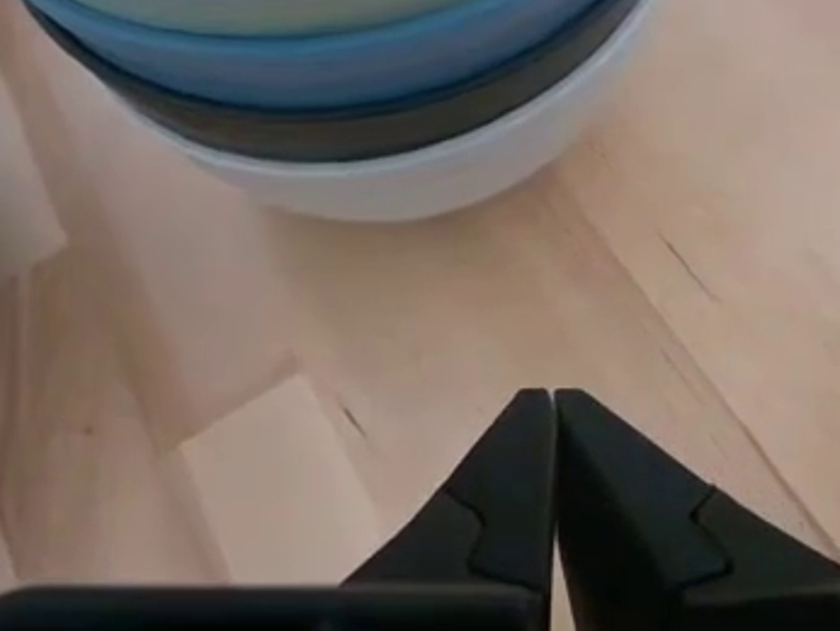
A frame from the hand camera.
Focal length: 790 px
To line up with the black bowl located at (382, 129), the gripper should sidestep left.
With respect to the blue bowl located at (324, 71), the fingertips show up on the right side of the frame.
